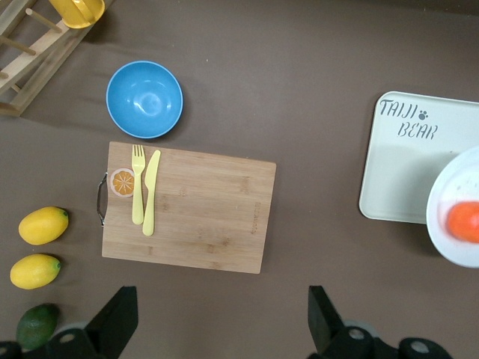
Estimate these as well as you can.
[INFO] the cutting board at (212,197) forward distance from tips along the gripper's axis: 16.8 inches
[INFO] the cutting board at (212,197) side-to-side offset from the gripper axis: left by 2.0 inches
